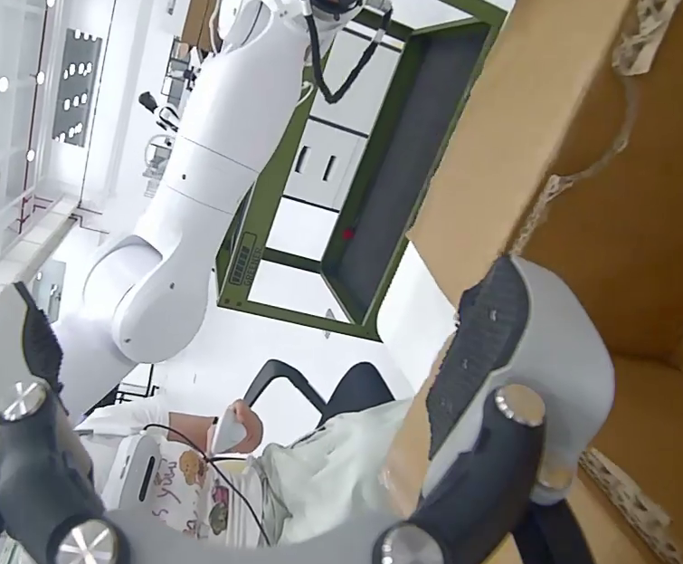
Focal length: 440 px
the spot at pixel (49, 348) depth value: 0.092 m
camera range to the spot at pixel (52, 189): 6.028 m
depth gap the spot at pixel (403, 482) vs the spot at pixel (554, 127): 0.053 m
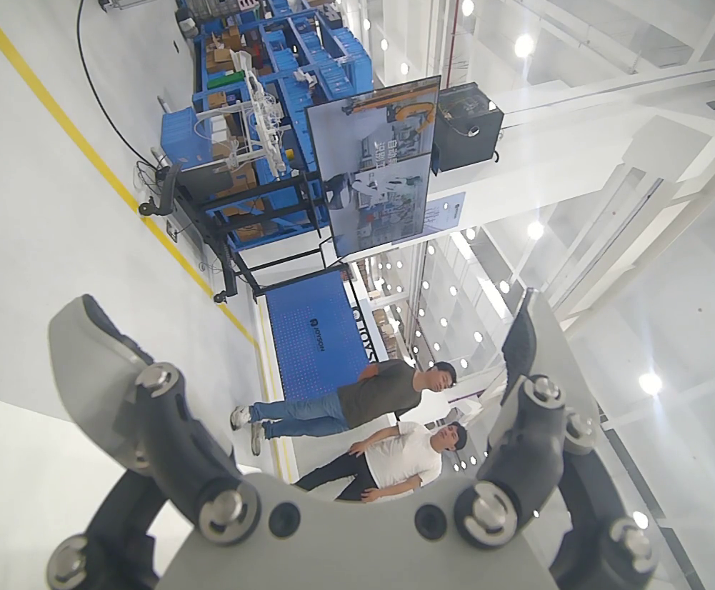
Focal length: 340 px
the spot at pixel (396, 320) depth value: 6.578 m
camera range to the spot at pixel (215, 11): 3.787 m
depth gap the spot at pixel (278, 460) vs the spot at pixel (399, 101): 0.980 m
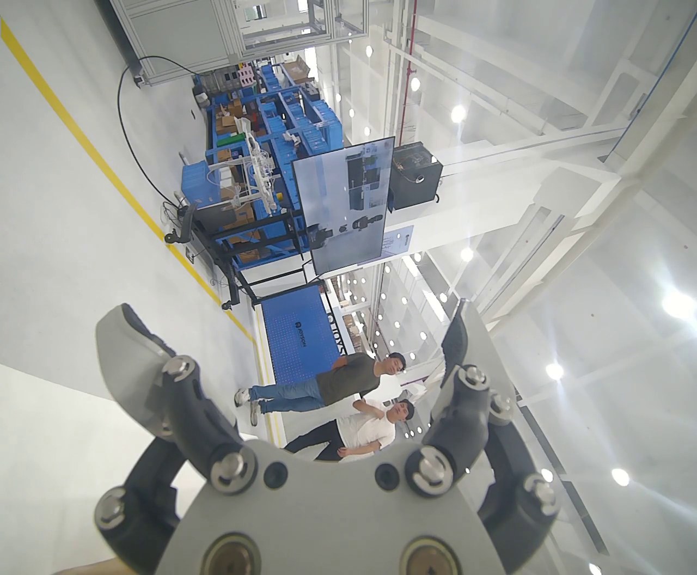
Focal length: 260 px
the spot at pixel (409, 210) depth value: 3.145 m
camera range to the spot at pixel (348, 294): 6.445 m
